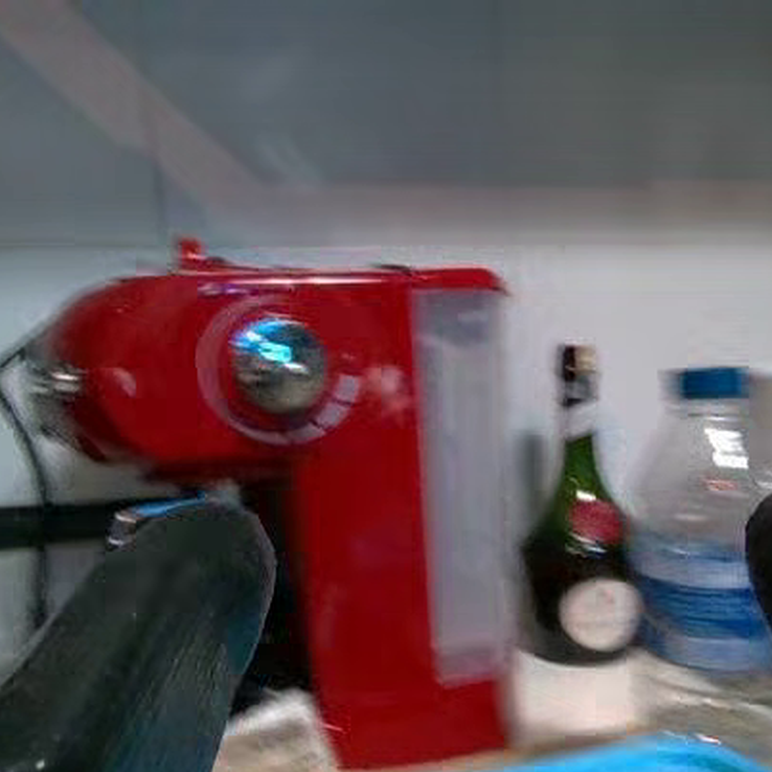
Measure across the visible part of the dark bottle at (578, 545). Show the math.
Real size ≈ 23.4 cm
Opposite edges: (564, 347), (587, 663)
Size in pixels = √((587 - 564)² + (663 - 347)²) = 317 px
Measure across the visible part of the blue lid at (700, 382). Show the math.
Real size ≈ 2.6 cm
Opposite edges: (673, 384), (744, 381)
Size in pixels = √((744 - 673)² + (384 - 381)²) = 71 px
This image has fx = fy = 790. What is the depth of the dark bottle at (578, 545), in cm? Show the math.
Depth = focal length × real size / size in pixels = 790 × 23.4 / 317 = 58.3 cm
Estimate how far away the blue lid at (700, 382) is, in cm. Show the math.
Depth = focal length × real size / size in pixels = 790 × 2.6 / 71 = 28.9 cm
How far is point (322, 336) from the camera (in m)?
0.396
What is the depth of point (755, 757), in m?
0.294
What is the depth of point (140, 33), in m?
0.561
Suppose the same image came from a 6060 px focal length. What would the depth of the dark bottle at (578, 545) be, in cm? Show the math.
Depth = focal length × real size / size in pixels = 6060 × 23.4 / 317 = 447.3 cm
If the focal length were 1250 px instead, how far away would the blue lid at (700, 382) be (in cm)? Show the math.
Depth = focal length × real size / size in pixels = 1250 × 2.6 / 71 = 45.8 cm
